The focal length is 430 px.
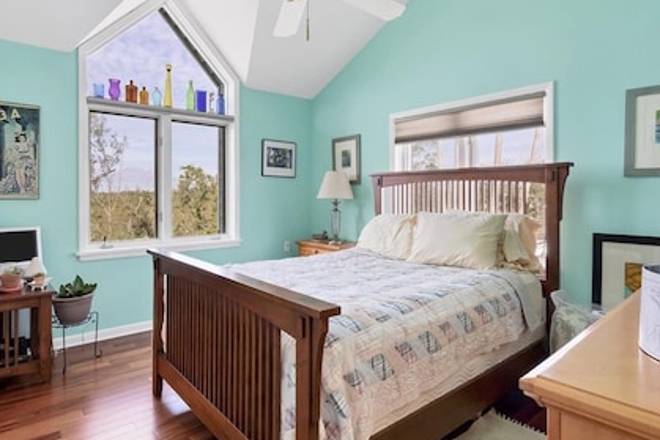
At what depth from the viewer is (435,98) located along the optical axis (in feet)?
12.2

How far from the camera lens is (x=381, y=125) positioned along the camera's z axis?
421cm

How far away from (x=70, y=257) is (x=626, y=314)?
3.68 meters

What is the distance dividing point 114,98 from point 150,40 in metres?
0.72

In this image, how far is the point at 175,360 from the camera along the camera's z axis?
250 cm

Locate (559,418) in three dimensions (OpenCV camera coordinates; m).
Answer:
(0.35, 0.30, 0.67)

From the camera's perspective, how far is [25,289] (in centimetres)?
277

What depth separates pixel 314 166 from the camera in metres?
5.02

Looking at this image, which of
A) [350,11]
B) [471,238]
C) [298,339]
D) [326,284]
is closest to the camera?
[298,339]

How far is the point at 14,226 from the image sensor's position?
124 inches

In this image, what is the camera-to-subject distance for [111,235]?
147 inches

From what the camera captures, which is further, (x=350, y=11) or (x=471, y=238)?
(x=350, y=11)

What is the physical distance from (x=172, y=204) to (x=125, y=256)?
0.67 m

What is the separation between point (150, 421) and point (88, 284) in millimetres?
1415

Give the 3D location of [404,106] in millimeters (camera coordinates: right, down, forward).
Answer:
(684, -1069, 3996)

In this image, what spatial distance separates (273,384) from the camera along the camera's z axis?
5.40 ft

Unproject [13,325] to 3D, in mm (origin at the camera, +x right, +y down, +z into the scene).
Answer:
(-2077, 686, 2750)

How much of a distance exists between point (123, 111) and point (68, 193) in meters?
0.86

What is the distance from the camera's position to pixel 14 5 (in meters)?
2.86

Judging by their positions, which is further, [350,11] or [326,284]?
[350,11]

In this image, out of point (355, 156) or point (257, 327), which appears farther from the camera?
point (355, 156)

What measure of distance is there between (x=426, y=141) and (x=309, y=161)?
5.29 ft

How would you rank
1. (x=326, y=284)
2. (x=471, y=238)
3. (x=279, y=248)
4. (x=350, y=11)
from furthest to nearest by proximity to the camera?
1. (x=279, y=248)
2. (x=350, y=11)
3. (x=471, y=238)
4. (x=326, y=284)
